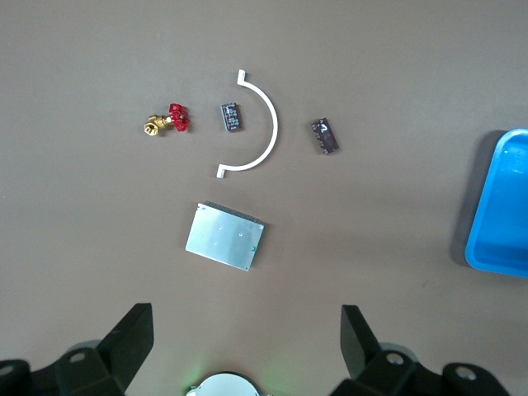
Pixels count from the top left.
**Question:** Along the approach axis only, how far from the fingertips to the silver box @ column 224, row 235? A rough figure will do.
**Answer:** ~0.44 m

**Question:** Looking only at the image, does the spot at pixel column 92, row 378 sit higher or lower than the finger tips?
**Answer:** Lower

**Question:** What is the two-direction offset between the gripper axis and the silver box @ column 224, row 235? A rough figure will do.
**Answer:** Left: 0.07 m, down: 0.04 m

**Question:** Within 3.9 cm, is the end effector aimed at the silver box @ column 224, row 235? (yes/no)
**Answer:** No

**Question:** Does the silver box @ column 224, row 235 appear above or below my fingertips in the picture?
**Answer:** Above

